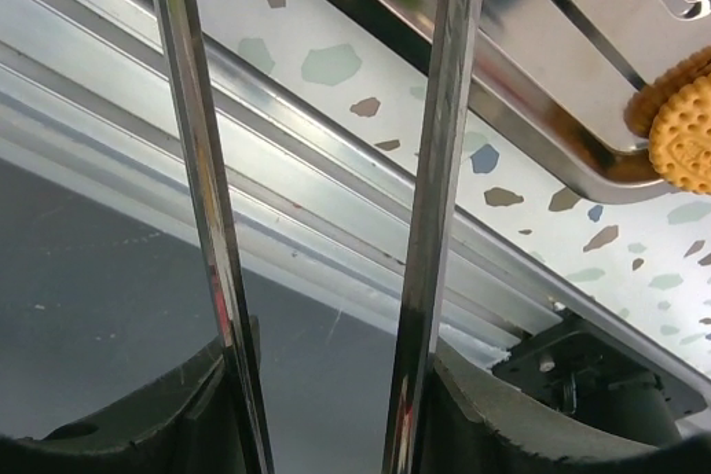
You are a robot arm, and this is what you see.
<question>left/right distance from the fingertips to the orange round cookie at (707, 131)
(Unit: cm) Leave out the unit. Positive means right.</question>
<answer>+14</answer>
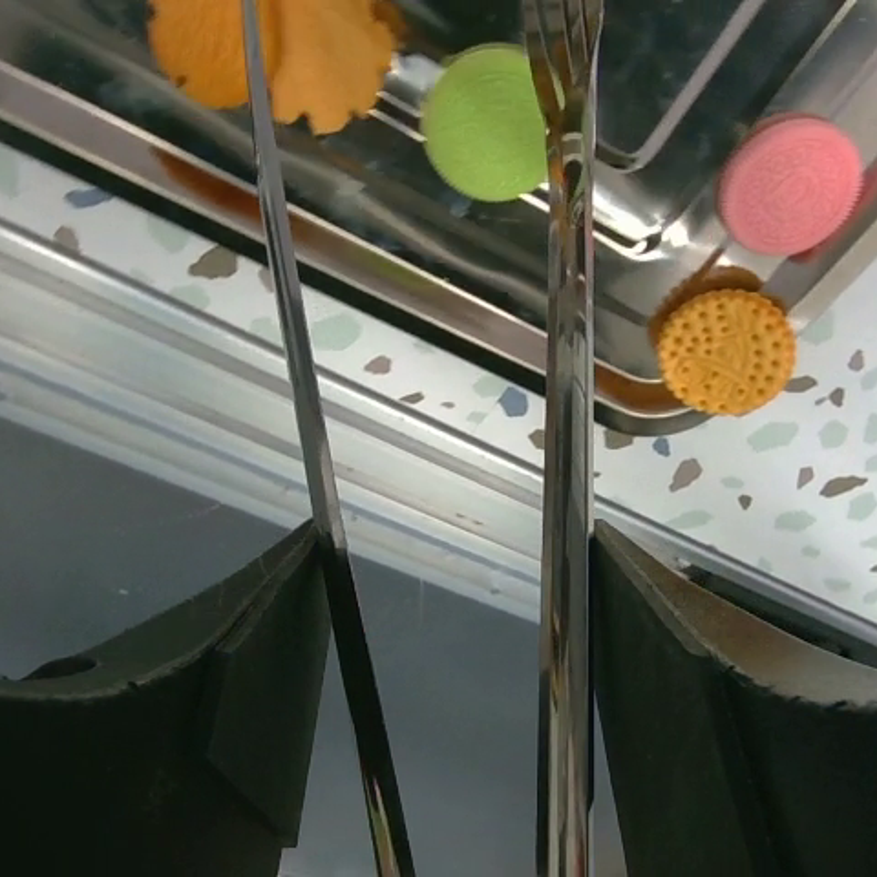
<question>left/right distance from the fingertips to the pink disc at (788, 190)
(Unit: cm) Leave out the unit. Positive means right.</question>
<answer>+11</answer>
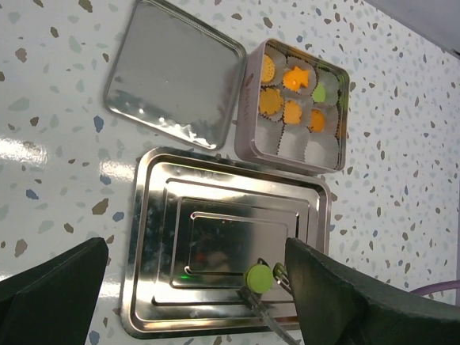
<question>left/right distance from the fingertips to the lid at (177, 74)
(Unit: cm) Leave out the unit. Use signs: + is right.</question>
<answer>-4</answer>
